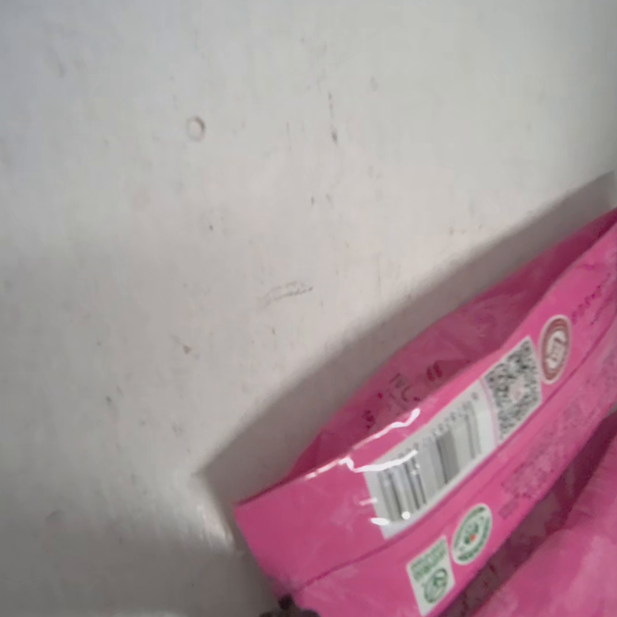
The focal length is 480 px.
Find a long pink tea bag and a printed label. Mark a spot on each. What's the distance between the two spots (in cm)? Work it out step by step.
Long pink tea bag: pixel (465, 390), depth ≈ 10.5 cm
Printed label: pixel (475, 530), depth ≈ 11.7 cm
Difference in the image plane ≈ 3.4 cm
Depth difference = 11.7 - 10.5 = 1.2 cm
Total distance = √(difference in the image plane² + depth difference²) = √(3.4² + 1.2²) = 3.6 cm
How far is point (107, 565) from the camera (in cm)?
8.3
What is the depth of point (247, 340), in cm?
9.1
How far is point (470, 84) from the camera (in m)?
0.114
